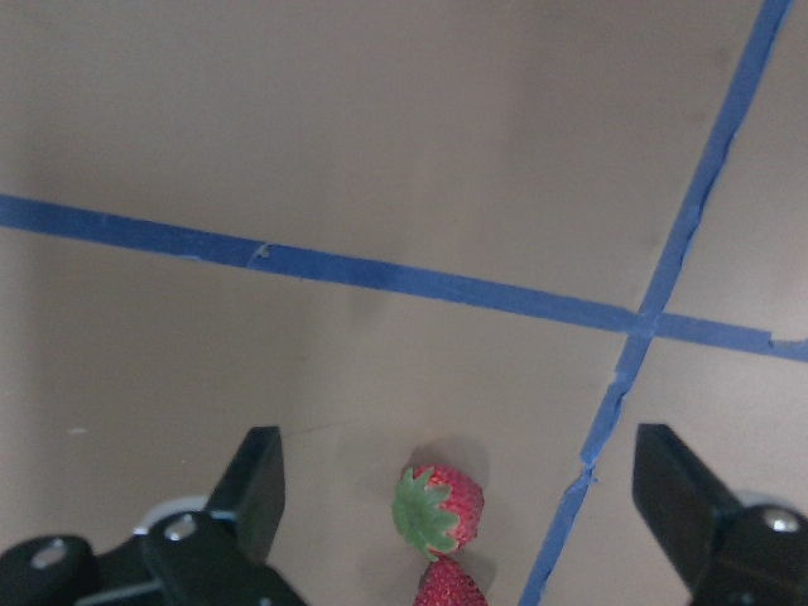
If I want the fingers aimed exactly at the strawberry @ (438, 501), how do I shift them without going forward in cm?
0.4 cm to the left and 3.8 cm down
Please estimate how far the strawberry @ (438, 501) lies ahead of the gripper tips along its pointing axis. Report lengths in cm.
3.6 cm
